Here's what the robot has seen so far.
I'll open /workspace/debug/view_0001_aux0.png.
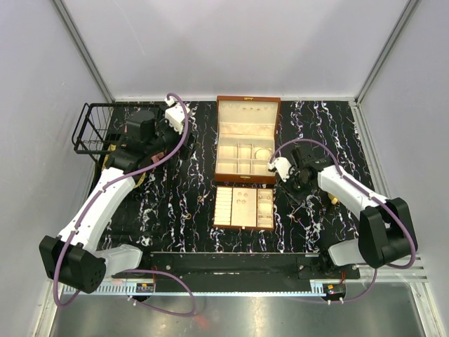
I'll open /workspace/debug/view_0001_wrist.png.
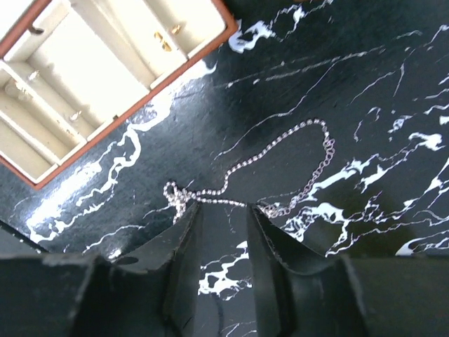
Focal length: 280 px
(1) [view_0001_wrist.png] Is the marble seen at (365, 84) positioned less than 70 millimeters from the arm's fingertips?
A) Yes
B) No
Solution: B
